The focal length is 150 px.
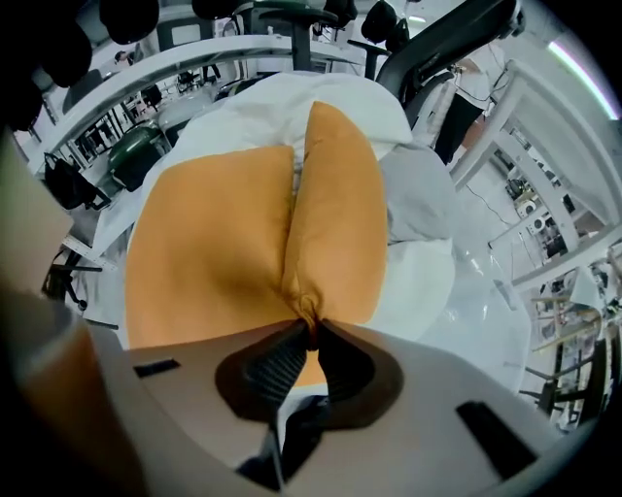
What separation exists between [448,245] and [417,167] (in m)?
0.207

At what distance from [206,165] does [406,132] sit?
503mm

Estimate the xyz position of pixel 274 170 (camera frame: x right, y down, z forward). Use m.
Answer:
(-0.090, -0.177, 0.303)

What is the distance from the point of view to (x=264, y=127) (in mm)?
319

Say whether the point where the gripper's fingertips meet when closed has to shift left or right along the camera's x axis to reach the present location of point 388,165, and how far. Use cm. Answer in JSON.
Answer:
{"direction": "right", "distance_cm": 18.5}

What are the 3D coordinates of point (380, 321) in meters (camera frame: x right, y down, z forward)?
(0.126, 0.140, 0.248)

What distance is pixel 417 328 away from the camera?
248 mm

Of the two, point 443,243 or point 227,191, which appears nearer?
point 227,191

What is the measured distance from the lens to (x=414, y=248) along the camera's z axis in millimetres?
299

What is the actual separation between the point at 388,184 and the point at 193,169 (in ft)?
1.548

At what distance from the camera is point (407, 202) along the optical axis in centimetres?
28.6

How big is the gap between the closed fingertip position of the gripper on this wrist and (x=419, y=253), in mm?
309

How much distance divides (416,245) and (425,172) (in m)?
0.175

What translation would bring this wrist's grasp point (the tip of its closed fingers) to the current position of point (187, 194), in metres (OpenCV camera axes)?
(-0.266, -0.168, 0.139)

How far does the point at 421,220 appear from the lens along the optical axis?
287 mm

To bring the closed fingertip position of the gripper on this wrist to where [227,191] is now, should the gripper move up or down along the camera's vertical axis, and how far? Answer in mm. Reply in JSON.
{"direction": "up", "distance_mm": 167}

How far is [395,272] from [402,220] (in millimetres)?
120

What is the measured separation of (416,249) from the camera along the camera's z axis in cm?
29.6

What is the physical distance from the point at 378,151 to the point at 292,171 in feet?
0.720

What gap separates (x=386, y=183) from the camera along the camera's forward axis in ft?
0.997

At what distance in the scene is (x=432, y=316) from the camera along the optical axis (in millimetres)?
255

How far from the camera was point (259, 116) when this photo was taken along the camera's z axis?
0.300 m

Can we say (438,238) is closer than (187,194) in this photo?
No

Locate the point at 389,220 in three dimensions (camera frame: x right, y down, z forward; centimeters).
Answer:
(17.2, -6.3, 31.3)

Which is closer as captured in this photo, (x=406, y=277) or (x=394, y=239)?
(x=406, y=277)
